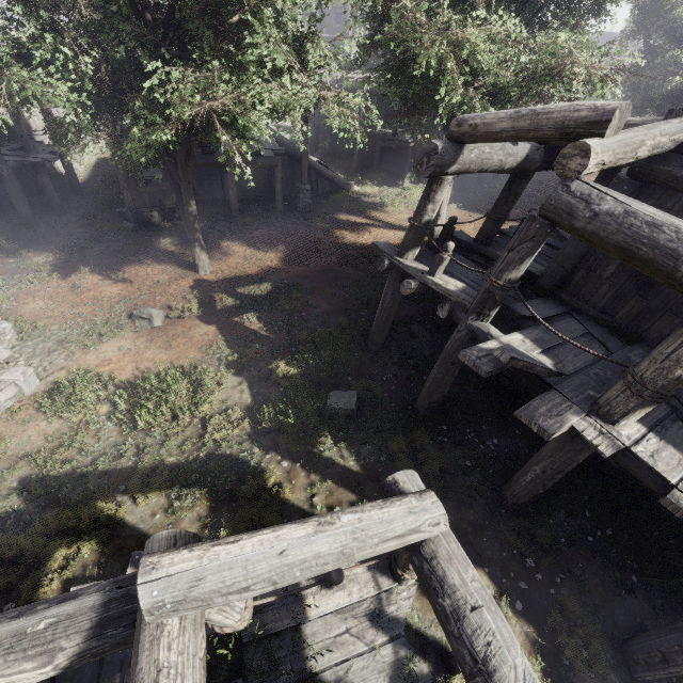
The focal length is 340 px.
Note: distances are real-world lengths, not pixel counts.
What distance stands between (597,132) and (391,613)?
22.1 feet

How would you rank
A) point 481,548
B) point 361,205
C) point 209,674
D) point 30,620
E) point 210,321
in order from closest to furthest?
point 30,620
point 209,674
point 481,548
point 210,321
point 361,205

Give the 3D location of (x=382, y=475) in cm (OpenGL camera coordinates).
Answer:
(77, -251, -641)

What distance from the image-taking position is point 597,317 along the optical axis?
617cm

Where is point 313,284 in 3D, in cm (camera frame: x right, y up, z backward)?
(-100, 202, -1205)

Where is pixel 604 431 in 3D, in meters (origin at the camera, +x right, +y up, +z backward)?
(3.29, -1.13, -4.27)

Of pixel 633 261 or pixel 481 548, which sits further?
pixel 481 548

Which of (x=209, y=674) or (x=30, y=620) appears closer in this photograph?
(x=30, y=620)

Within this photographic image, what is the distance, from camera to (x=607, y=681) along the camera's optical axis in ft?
14.9

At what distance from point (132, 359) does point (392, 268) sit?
6895mm

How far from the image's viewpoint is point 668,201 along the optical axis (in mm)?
5113

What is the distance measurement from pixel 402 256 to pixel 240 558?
20.6 ft

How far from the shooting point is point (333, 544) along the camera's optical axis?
8.81ft

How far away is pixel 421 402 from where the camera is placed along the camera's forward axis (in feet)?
24.2

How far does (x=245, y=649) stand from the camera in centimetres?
410

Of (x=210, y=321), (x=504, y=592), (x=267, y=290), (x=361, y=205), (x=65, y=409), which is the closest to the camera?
(x=504, y=592)

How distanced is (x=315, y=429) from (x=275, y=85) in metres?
6.74

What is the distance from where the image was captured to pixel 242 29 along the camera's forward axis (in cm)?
910

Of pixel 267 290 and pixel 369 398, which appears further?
pixel 267 290

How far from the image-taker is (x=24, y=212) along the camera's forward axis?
13992 millimetres

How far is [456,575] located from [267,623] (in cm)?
261

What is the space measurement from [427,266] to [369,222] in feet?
34.7

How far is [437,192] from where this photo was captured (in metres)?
6.36
